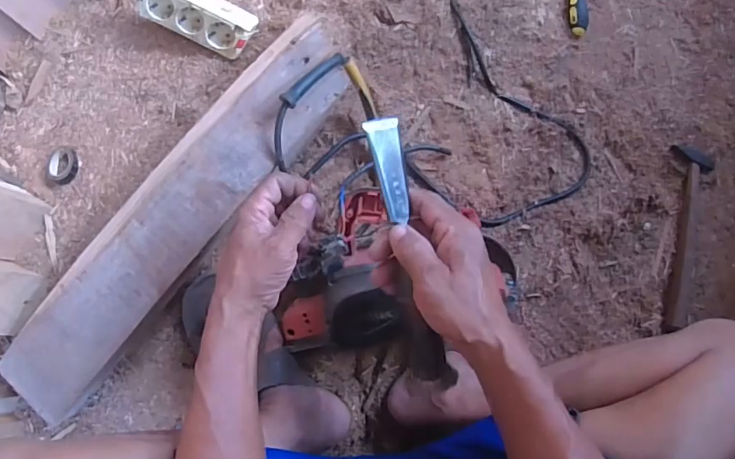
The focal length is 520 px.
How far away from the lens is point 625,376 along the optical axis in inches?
17.36

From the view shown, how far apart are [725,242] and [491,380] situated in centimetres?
56.9

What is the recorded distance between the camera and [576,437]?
14.36 inches

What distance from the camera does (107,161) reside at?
60.6 cm

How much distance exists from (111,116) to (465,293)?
0.520 metres

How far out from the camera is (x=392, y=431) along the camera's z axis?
2.111ft

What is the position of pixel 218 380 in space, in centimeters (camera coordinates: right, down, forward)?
(-12.2, 12.6, 40.6)

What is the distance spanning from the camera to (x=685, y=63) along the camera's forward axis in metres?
0.702

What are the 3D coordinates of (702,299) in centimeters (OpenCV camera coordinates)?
(53.6, 10.2, 69.2)

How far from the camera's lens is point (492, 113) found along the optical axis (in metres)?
0.678

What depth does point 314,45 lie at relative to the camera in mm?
570

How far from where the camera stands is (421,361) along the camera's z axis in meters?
0.438

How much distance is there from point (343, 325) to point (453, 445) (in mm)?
178

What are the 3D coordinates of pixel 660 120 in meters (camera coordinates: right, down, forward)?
(0.463, -0.171, 0.706)

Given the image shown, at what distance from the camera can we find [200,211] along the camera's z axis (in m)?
0.544
